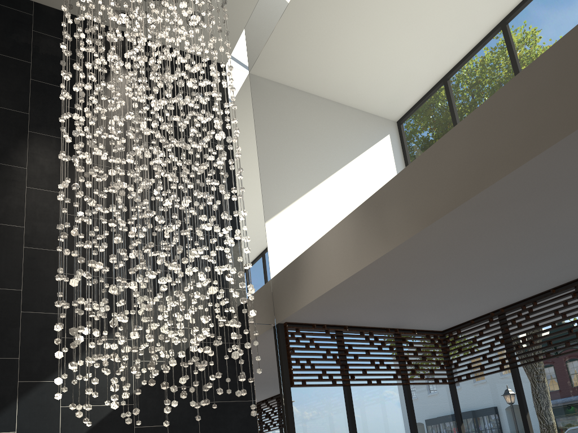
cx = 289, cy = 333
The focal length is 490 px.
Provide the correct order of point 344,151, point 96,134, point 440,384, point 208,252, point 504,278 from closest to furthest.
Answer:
point 96,134, point 504,278, point 208,252, point 440,384, point 344,151

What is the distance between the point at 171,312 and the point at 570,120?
3.30 metres

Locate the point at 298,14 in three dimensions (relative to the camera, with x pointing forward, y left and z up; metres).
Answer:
(5.09, -0.10, 3.34)

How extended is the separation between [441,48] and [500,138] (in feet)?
12.6

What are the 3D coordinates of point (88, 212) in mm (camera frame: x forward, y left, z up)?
(2989, 1229, 744)

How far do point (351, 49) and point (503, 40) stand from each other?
1690mm

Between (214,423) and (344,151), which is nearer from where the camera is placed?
(214,423)

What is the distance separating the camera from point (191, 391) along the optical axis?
3.09m

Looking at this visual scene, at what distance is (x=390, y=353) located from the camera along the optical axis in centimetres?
559

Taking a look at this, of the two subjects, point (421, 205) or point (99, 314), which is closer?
point (99, 314)

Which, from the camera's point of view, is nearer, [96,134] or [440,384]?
[96,134]

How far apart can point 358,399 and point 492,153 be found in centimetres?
300

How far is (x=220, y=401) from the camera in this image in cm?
442

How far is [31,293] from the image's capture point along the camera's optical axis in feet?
12.8

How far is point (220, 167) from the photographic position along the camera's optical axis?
11.0ft

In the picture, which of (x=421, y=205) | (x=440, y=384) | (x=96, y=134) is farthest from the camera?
(x=440, y=384)

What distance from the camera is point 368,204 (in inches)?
146

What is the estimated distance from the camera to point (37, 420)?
366 centimetres

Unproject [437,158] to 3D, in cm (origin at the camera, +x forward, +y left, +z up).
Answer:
(311, -95, 112)

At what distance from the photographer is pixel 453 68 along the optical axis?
6.03 meters

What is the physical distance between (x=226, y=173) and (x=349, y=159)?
307 centimetres

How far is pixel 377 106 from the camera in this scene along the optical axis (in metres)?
6.55

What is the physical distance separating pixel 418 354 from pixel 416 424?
2.85 ft
